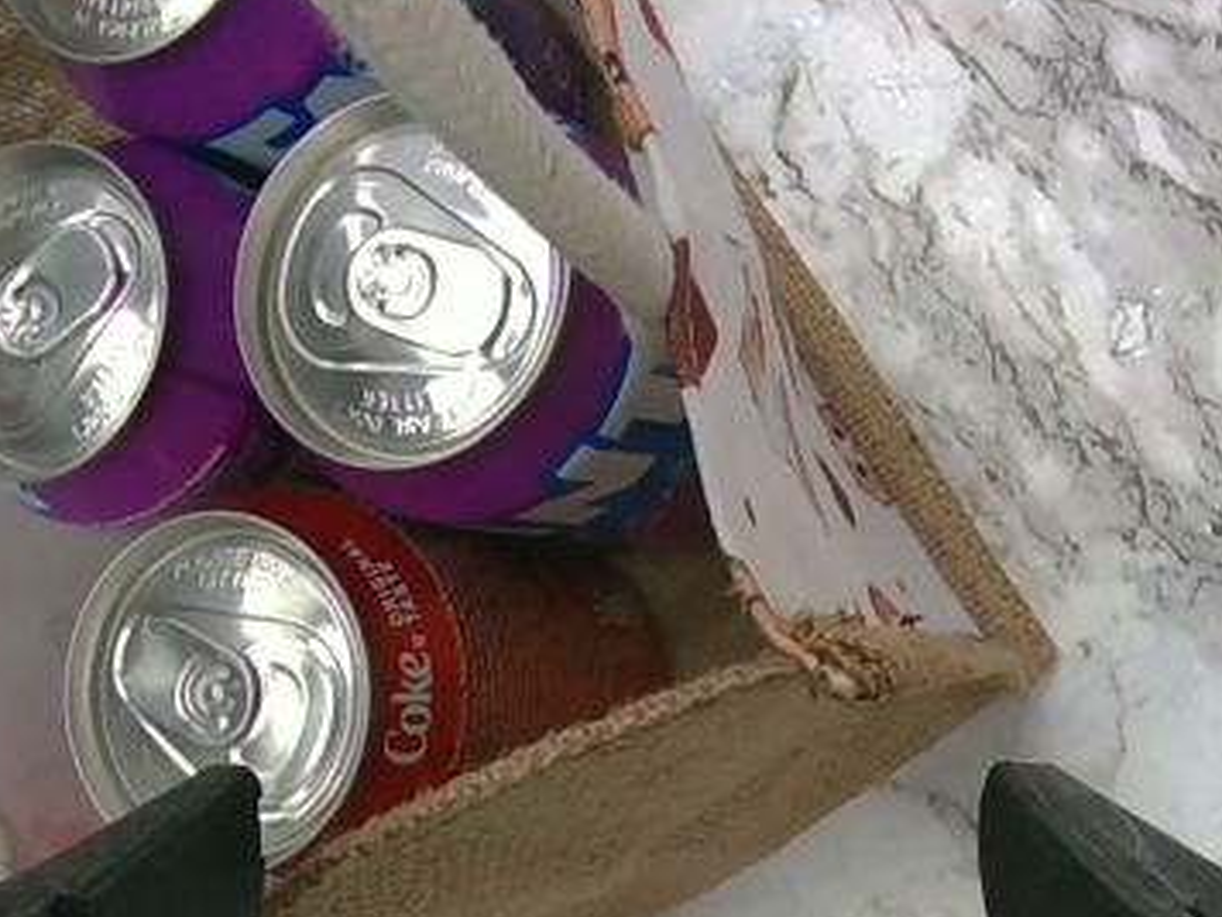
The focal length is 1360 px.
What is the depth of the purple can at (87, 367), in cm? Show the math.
Actual size ≈ 5.9 cm
Edges: (56, 147), (110, 524)
Size in the image = √((110 - 56)² + (524 - 147)²) = 381 px
Distance = focal length · actual size / size in the image = 1360 · 5.9 / 381 = 21.1 cm
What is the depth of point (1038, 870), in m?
0.126
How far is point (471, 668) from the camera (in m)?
0.205
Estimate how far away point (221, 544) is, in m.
0.200
